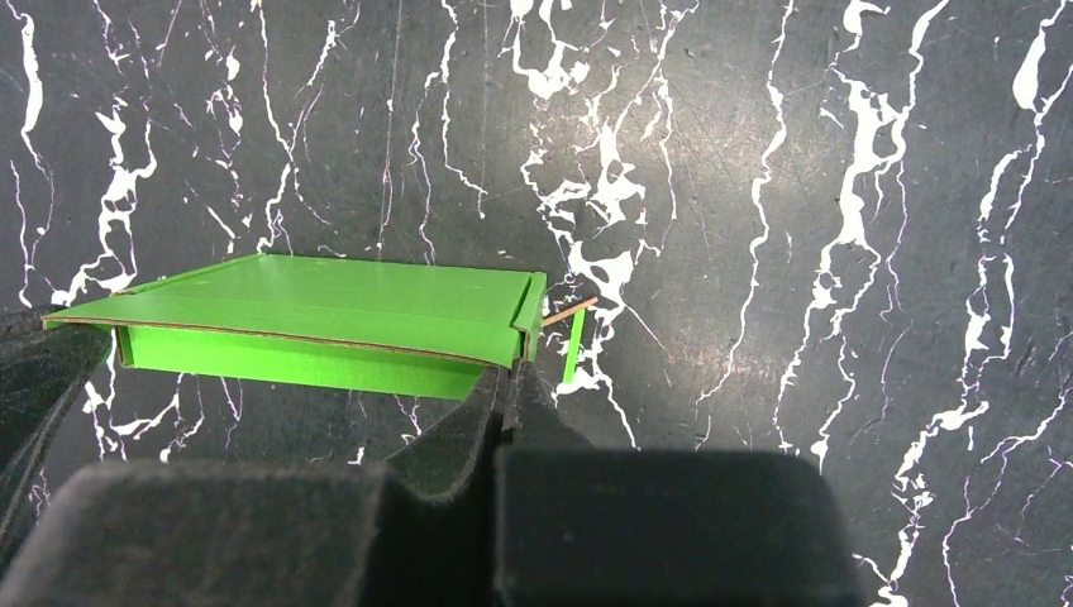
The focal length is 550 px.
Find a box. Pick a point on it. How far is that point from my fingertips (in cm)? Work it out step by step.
Where the fingertips would meet: at (508, 374), depth ~ 14.9 cm
Box: at (316, 310), depth ~ 16.7 cm
Forward = object depth - fingertip depth = 16.7 - 14.9 = 1.8 cm
Right of the fingertips ~ -6.0 cm
Down from the fingertips ~ -1.7 cm
Straight-line distance = sqrt(forward**2 + right**2 + down**2) = sqrt(1.8**2 + (-6.0)**2 + (-1.7)**2) = 6.5 cm
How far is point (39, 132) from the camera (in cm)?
24.2
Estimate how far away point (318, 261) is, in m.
0.235
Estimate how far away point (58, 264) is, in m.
0.256
